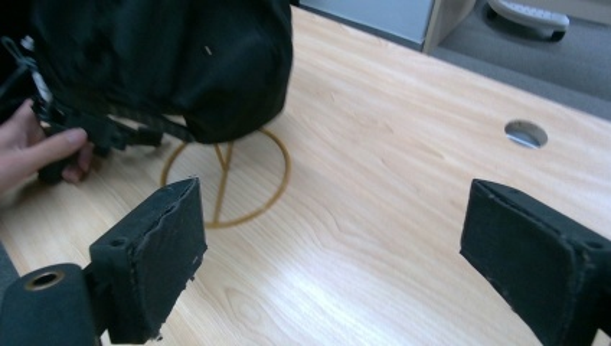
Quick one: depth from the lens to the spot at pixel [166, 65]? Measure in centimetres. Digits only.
18.1
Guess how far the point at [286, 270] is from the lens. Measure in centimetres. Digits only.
30.6
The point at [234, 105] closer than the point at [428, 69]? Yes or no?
Yes
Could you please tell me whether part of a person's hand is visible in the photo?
Yes, part of a person's hand is visible.
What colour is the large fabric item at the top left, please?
Black
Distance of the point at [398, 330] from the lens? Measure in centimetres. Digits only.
26.8
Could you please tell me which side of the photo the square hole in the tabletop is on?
Right side, but the hole is round
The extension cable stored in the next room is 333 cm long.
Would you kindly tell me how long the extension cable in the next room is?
The extension cable is 333 cm long.
